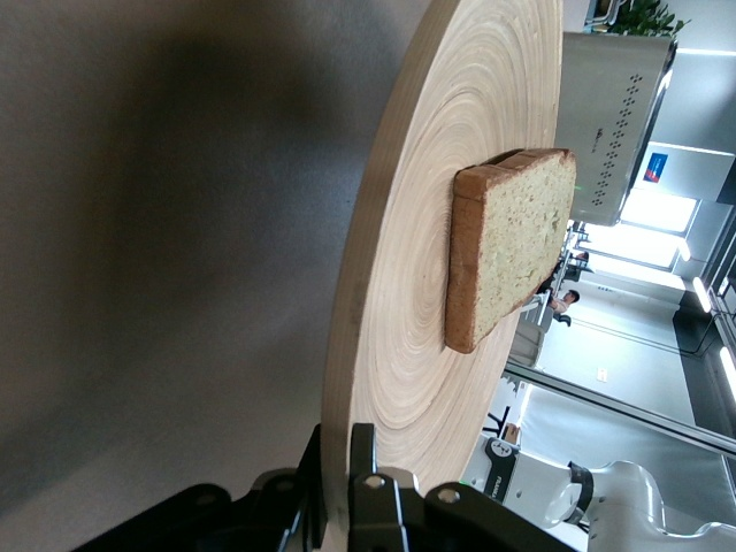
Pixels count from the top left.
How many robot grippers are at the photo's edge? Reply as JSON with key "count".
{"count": 1}
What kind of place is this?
It's an indoor workspace like an office or robotics lab, with bright ceiling lights and a window.
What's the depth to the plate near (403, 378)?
roughly 195 mm
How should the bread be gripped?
Grip it gently by its crust sides, so the soft slice isn't squashed or torn.
